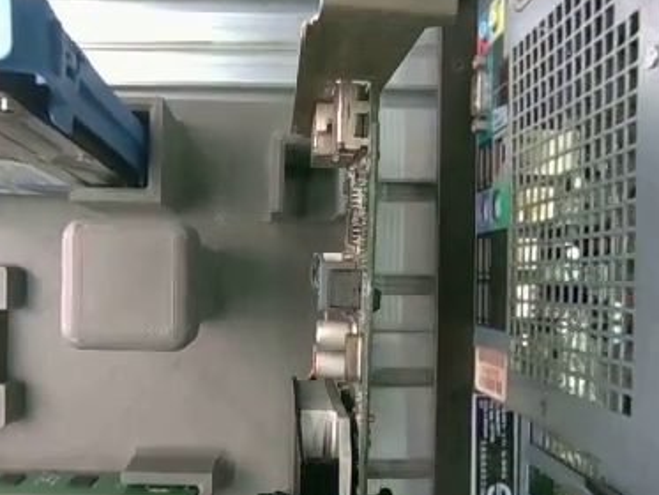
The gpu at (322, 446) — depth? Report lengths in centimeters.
approximately 13.6 centimeters
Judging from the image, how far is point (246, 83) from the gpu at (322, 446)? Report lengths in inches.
approximately 7.9 inches
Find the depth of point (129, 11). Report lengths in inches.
approximately 11.8 inches
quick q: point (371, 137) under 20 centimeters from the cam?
yes
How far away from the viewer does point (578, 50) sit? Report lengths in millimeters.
approximately 199 millimeters
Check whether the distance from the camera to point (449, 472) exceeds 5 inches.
yes
